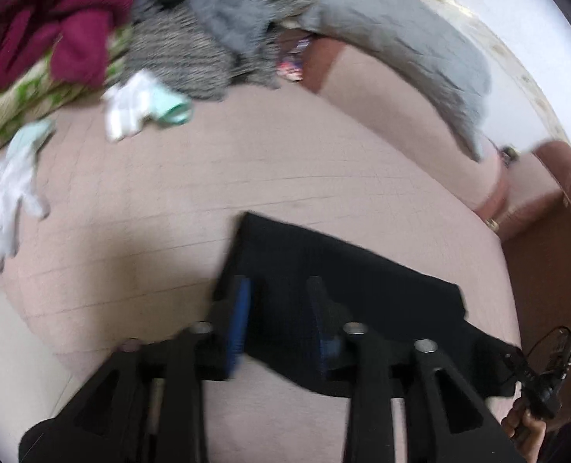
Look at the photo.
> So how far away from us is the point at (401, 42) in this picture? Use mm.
411mm
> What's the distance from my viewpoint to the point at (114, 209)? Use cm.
17.8cm
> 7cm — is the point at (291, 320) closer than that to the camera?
no
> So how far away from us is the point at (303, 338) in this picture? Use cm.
16.2cm
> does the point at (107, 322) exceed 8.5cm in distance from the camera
yes
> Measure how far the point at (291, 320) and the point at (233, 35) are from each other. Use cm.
45.9cm
